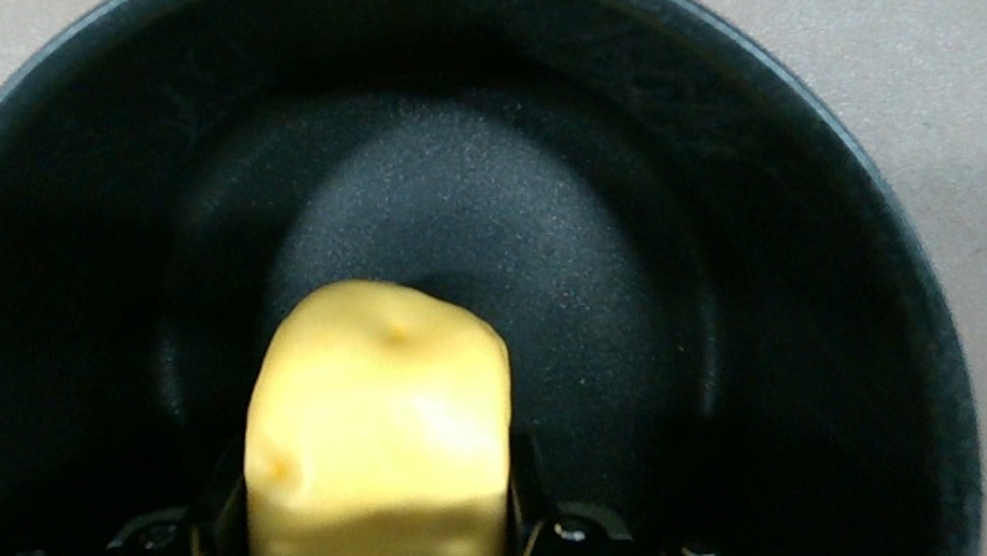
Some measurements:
my fingertips and the yellow potato, less than 6 centimeters apart? Reply YES or NO.
=> YES
